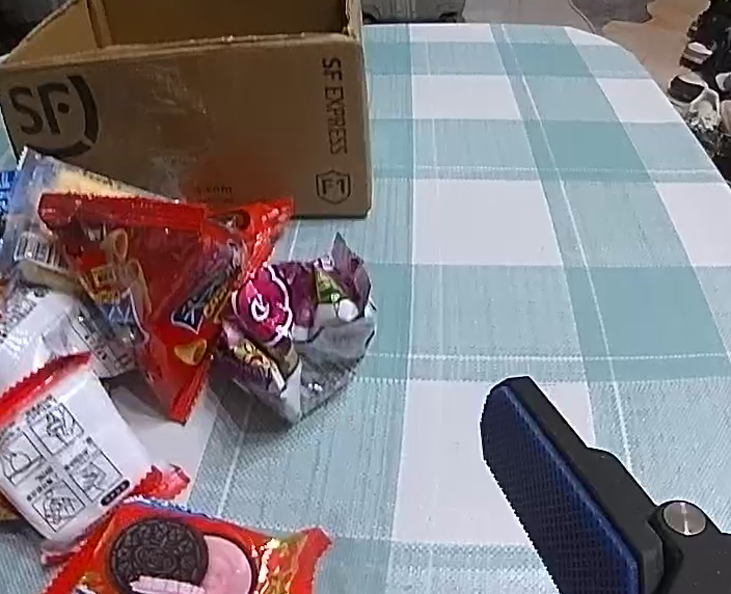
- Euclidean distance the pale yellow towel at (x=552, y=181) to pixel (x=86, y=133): Can't see any pale yellow towel.
- red cookie packet position in the image: (x=191, y=589)
